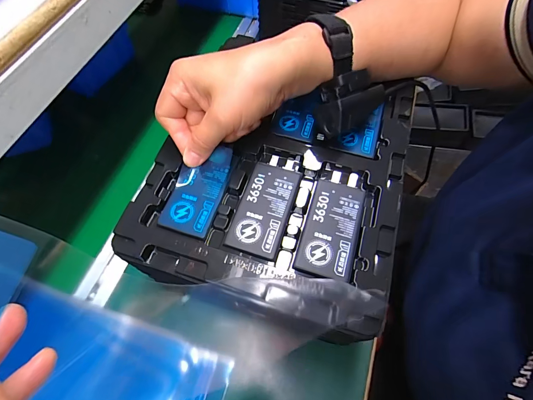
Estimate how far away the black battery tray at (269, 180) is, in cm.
27.6
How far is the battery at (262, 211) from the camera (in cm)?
26.2
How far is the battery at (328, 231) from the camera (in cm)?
25.3
